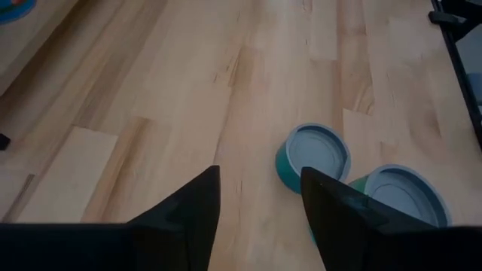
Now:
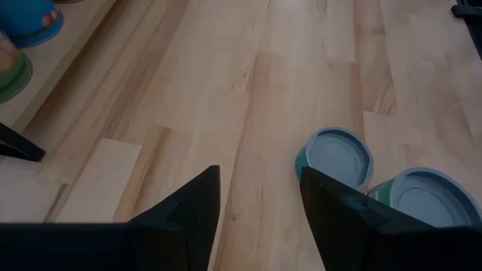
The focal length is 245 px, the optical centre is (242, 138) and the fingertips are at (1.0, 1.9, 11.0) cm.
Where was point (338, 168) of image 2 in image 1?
[317, 164]
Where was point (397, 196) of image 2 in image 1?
[371, 191]
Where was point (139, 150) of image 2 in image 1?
[115, 141]
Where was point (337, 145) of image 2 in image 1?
[316, 141]
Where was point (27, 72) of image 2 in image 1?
out of view
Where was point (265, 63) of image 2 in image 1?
[248, 58]
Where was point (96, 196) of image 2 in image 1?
[67, 188]
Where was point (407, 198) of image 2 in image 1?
[380, 194]
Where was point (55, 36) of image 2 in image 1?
[24, 16]
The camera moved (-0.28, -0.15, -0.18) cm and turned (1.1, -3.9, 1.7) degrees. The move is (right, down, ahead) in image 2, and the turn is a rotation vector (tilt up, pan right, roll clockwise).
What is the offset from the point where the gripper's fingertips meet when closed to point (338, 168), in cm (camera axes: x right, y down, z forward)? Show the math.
Match in image 1: (317, 164)
Lens distortion: small
Corrected for the turn = (317, 164) rotated by (-1.1, 3.9, -1.7) degrees = (337, 167)
Disparity in x = 337 - 338 = -1 px, too small to triangulate
Depth ≈ 22.9 cm
Right of the camera = (x - centre x) × depth / focal length = (338 - 242) × 22.9 / 245 = 9.0 cm
Down from the camera = (y - centre y) × depth / focal length = (168 - 138) × 22.9 / 245 = 2.8 cm
Offset = (right, down, depth) - fingertips = (9.0, 2.8, 22.9) - (1.0, 1.9, 11.0) = (8.0, 0.9, 11.9) cm
Would the fingertips close on that exact spot? no
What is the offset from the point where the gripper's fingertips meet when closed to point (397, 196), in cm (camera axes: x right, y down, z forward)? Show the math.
Match in image 1: (371, 191)
Lens distortion: small
Corrected for the turn = (371, 191) rotated by (-1.1, 3.9, -1.7) degrees = (395, 194)
Disparity in x = 395 - 397 = -2 px, too small to triangulate
Depth ≈ 16.3 cm
Right of the camera = (x - centre x) × depth / focal length = (397 - 242) × 16.3 / 245 = 10.3 cm
Down from the camera = (y - centre y) × depth / focal length = (196 - 138) × 16.3 / 245 = 3.9 cm
Offset = (right, down, depth) - fingertips = (10.3, 3.9, 16.3) - (1.0, 1.9, 11.0) = (9.3, 2.0, 5.3) cm
Would the fingertips close on that exact spot? no
